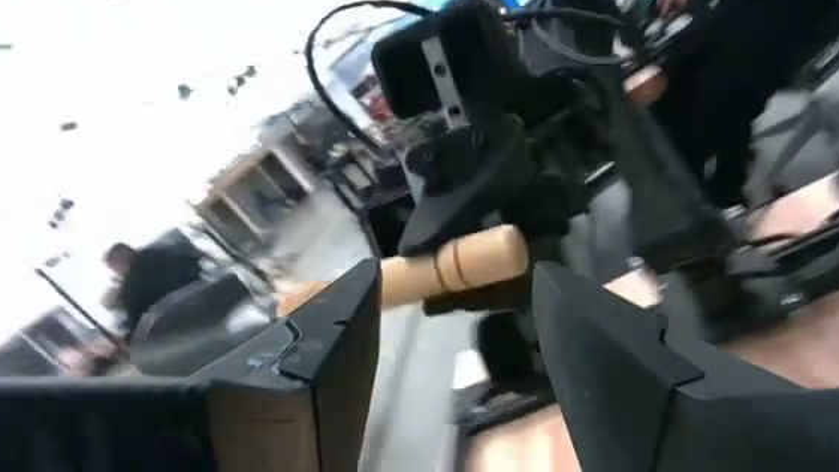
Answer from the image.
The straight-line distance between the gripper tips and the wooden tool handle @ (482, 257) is 4.9 cm.
